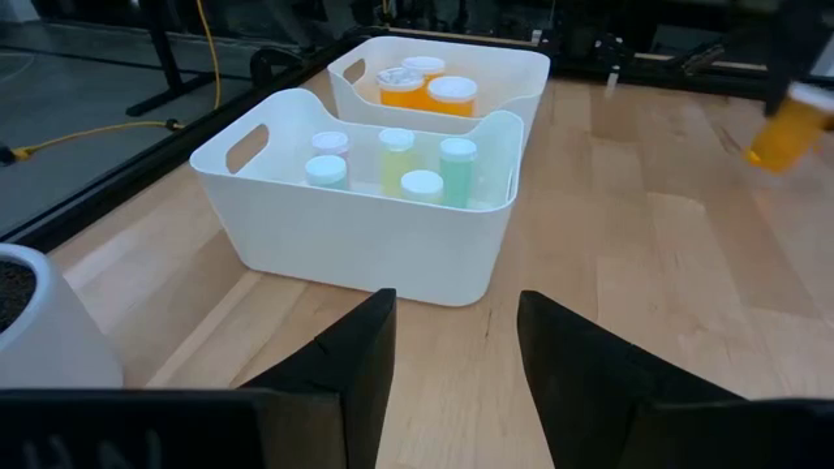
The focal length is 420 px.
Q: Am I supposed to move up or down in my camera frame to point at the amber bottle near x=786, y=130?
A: up
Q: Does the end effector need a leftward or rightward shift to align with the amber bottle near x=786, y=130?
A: right
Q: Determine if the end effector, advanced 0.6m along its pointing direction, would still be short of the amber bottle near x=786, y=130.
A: nope
